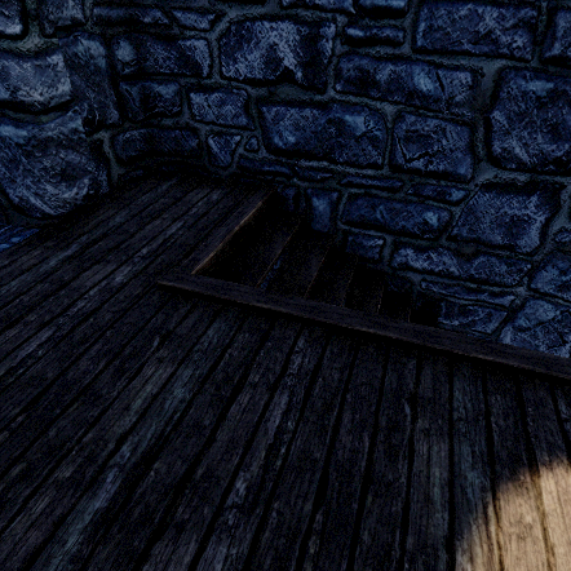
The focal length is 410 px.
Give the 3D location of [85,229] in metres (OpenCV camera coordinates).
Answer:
(-1.70, -0.50, 3.65)

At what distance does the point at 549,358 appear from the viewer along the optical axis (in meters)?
2.42

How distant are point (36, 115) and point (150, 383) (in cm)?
218

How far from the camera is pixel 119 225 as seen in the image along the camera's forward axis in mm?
3727

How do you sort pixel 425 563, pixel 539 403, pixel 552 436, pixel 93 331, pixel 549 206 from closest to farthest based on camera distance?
pixel 425 563 → pixel 552 436 → pixel 539 403 → pixel 93 331 → pixel 549 206

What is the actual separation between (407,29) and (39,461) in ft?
12.4

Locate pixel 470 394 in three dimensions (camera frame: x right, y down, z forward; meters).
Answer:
(1.04, 0.60, 2.28)

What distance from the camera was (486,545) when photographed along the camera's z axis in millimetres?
1680

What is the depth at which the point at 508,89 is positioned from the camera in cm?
322

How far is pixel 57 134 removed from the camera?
3215 mm

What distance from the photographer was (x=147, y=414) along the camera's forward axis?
85.4 inches

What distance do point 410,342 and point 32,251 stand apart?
2.92m

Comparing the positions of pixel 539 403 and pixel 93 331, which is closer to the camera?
pixel 539 403

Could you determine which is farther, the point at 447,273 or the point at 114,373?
the point at 447,273

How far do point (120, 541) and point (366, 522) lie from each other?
966mm

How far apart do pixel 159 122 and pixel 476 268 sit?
368cm

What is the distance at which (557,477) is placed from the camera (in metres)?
1.90

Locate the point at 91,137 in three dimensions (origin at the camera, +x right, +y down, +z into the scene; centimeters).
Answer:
(-178, -138, 387)

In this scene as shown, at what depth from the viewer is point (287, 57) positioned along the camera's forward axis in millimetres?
3666

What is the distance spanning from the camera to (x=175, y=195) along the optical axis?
166 inches

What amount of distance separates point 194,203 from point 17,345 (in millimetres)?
2057

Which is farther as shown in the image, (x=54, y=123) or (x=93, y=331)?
(x=54, y=123)

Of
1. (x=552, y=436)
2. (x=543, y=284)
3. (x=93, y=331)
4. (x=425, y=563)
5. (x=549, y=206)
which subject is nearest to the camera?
(x=425, y=563)
